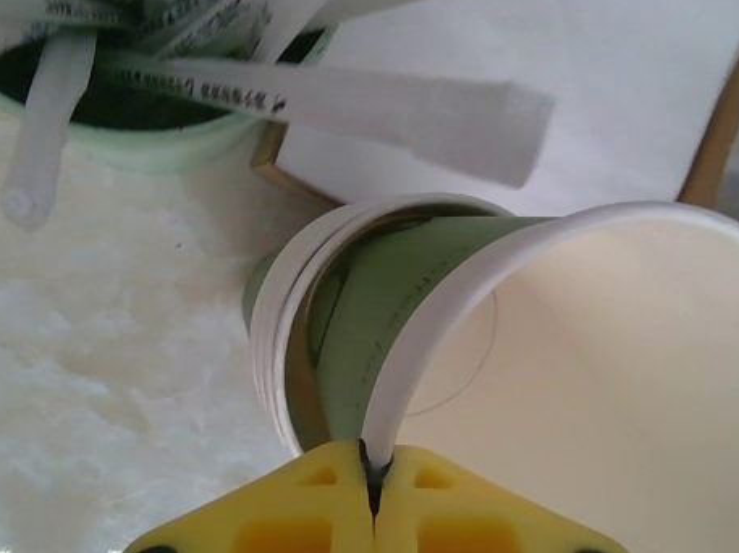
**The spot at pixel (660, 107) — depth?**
313 mm.

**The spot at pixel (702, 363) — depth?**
130 mm.

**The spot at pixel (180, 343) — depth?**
299 mm.

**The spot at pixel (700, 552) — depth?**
126 mm.

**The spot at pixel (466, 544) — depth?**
75 mm.

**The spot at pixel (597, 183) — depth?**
306 mm.

